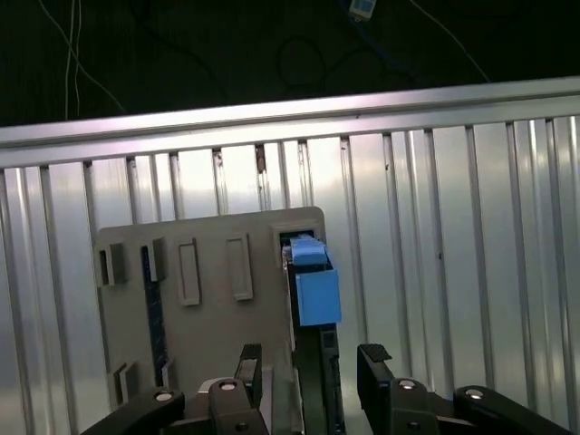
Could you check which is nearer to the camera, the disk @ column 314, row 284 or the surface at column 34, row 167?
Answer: The disk @ column 314, row 284.
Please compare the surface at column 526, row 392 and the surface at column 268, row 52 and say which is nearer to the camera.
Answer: The surface at column 526, row 392.
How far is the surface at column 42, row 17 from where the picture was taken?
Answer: Around 115.2 centimeters.
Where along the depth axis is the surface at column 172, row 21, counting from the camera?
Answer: Around 115.2 centimeters.
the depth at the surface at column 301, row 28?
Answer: Around 115.8 centimeters.
